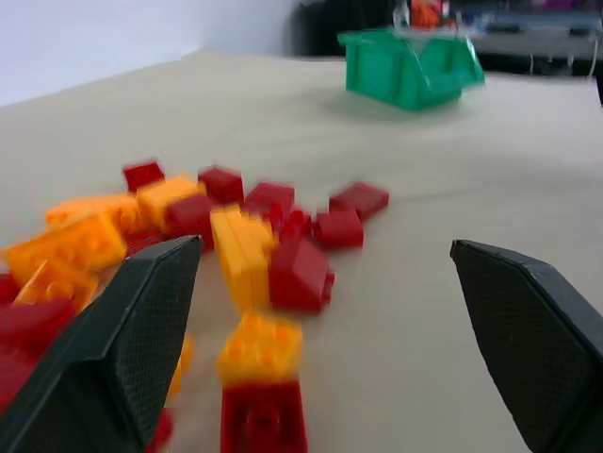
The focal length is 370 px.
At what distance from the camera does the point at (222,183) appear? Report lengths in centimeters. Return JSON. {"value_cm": 27.0}
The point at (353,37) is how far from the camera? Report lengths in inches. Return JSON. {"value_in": 21.1}
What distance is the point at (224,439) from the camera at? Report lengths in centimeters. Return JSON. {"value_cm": 12.8}
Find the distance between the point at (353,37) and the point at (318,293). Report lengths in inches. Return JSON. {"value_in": 18.5}
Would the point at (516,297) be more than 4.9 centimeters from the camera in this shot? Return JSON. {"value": true}
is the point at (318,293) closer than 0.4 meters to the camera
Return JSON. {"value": true}
